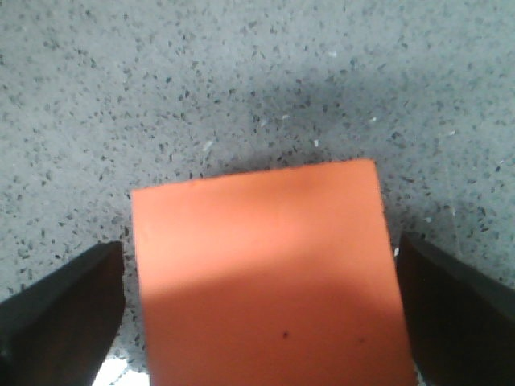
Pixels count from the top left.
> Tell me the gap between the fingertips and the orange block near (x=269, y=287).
Around 3.0 centimeters.
